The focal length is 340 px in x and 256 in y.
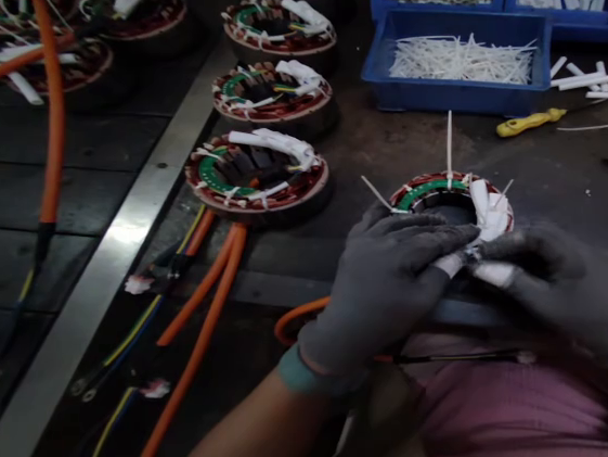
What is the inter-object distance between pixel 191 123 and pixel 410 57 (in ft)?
0.932

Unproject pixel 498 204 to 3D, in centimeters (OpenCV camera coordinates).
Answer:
(15.9, -2.7, 25.7)

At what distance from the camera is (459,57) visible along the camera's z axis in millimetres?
356

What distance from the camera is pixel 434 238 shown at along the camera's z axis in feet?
0.748

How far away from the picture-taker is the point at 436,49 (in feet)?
1.237

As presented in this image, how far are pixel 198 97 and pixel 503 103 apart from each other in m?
0.376

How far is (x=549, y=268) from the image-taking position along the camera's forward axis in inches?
7.30

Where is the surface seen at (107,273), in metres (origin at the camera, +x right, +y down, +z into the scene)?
(-0.182, 0.061, 0.463)

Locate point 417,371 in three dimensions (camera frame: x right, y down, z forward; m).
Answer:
(0.135, 0.242, 0.419)

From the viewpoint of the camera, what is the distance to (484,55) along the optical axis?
34.8 centimetres

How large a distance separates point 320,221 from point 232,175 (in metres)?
0.102

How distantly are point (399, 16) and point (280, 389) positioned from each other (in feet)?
1.700

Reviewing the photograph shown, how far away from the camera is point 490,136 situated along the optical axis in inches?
13.36

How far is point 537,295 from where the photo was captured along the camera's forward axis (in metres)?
0.187

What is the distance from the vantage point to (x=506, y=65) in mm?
342

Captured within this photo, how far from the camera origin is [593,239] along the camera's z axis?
0.853 ft

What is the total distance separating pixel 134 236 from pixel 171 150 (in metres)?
0.135

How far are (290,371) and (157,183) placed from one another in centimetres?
33.2
